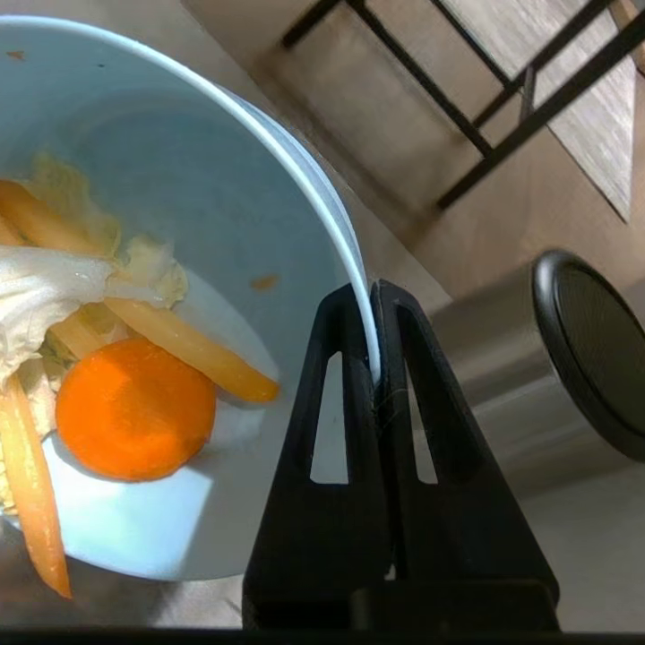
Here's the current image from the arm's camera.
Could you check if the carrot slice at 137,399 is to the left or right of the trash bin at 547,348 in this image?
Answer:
Left.
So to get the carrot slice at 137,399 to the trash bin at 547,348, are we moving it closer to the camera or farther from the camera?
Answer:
Farther.
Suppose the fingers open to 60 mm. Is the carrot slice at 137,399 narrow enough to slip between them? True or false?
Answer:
True.
